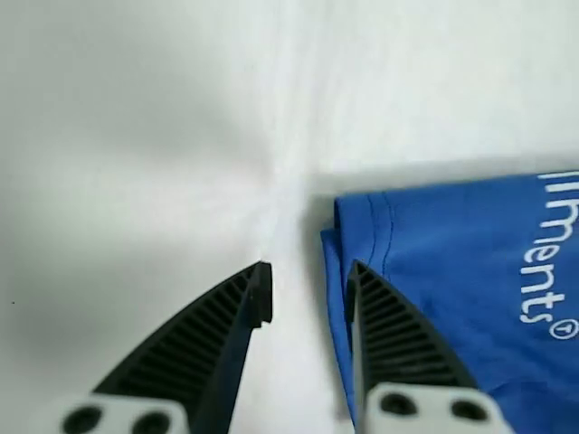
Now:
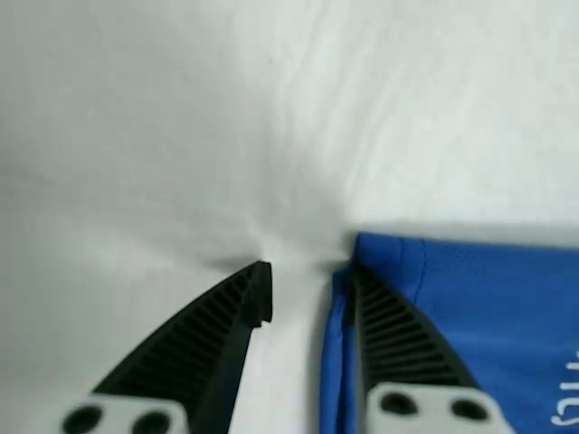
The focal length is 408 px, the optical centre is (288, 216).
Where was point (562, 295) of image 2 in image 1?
[497, 213]
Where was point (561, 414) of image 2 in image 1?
[526, 313]
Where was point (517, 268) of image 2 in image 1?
[457, 197]
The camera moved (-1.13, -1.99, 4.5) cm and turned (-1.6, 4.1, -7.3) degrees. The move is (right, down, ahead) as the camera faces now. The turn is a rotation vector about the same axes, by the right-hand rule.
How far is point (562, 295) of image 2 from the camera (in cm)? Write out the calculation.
Match in image 1: (497, 213)
Lens distortion: small
Without the rotation = (497, 213) rotated by (1.6, -4.1, 7.3) degrees = (461, 226)
Disparity in x = 461 − 562 = -101 px
Pixels from centre = 461 − 288 = 173 px
Depth = (focal length × move right − pixels from centre × move ahead) ÷ disparity = (408 × (-1.13) − 173 × 4.5) ÷ (-101) = (-461.04 − 778.5) ÷ (-101) = -1239.54 ÷ (-101) = 12.3 cm
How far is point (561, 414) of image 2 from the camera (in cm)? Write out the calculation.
Match in image 1: (526, 313)
Lens distortion: small
Without the rotation = (526, 313) rotated by (1.6, -4.1, 7.3) degrees = (474, 324)
Disparity in y = 324 − 414 = -90 px
Pixels from centre = 324 − 216 = 108 px
Depth = (focal length × move down − pixels from centre × move ahead) ÷ disparity = (408 × (-1.99) − 108 × 4.5) ÷ (-90) = (-811.92 − 486) ÷ (-90) = -1297.92 ÷ (-90) = 14.4 cm
